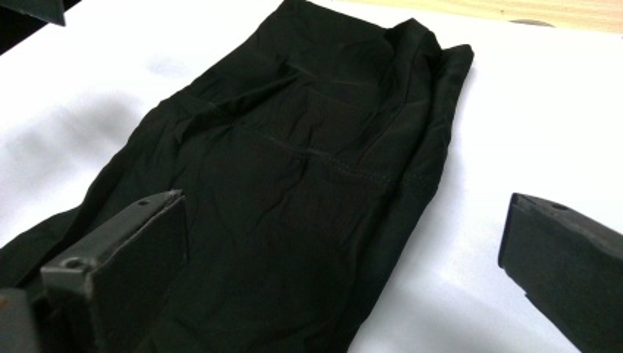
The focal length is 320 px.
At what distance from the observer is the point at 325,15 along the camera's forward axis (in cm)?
23.2

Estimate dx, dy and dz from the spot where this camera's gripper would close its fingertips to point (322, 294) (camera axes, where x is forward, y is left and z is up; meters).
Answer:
(0.013, 0.004, -0.040)

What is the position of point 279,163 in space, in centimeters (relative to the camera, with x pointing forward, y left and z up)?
(16.9, 1.6, 0.6)

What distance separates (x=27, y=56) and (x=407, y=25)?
47.4cm

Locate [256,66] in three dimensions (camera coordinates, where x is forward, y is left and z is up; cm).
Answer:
(22.8, 3.9, 7.8)

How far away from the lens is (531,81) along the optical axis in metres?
0.172

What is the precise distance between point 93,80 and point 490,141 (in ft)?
1.150

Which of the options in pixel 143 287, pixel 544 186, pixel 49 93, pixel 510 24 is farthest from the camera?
pixel 49 93

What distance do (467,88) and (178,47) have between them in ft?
0.845

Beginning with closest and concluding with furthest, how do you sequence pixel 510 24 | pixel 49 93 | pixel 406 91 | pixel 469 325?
pixel 469 325, pixel 406 91, pixel 510 24, pixel 49 93

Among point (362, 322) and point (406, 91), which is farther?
point (406, 91)

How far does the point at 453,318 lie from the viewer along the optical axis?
0.383 feet

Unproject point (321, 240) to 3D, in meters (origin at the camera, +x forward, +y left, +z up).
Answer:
(0.137, -0.004, -0.027)

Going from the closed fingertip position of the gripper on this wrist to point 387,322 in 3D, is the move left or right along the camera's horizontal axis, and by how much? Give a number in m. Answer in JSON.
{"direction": "right", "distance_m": 0.021}

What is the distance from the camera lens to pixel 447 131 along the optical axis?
15.6 centimetres

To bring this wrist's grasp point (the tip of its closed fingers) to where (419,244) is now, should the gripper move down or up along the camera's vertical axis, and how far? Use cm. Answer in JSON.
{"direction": "down", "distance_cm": 2.3}

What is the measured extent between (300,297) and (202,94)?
15.1cm

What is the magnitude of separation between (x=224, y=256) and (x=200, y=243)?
0.017m

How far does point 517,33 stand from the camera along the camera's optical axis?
0.197 metres

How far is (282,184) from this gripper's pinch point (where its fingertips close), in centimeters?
5.5

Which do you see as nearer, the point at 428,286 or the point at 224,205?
the point at 428,286

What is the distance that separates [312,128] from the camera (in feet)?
0.570

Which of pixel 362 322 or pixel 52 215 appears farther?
pixel 52 215

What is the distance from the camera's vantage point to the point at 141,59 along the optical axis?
31.1cm

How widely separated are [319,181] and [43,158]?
0.245 meters

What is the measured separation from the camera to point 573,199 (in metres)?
0.130

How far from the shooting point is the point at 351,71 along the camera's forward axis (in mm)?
202
